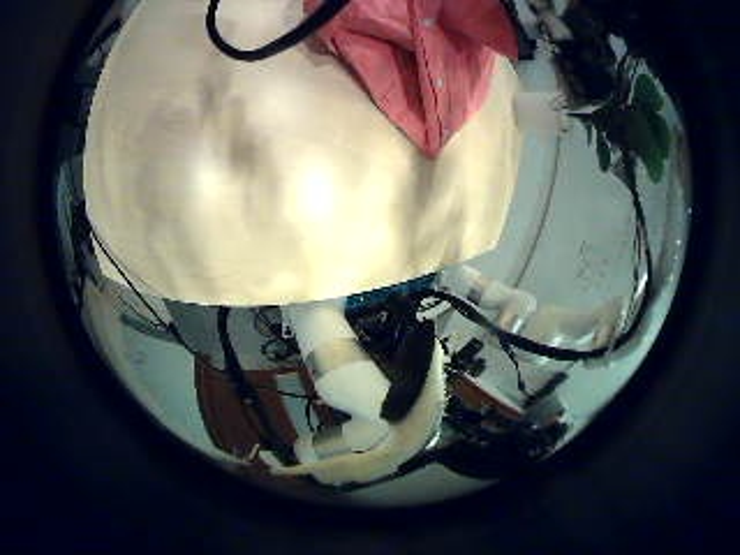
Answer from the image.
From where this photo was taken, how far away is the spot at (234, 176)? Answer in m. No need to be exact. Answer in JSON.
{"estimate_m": 0.16}

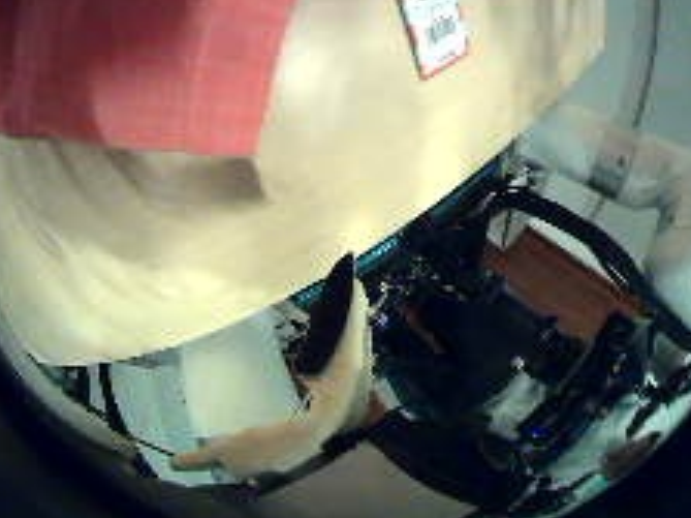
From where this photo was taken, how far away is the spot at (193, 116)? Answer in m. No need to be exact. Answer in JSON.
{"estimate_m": 0.06}

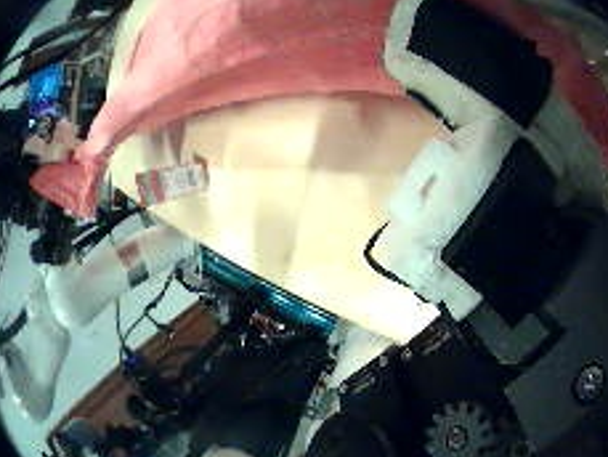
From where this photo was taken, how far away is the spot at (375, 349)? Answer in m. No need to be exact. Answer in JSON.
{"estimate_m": 0.22}

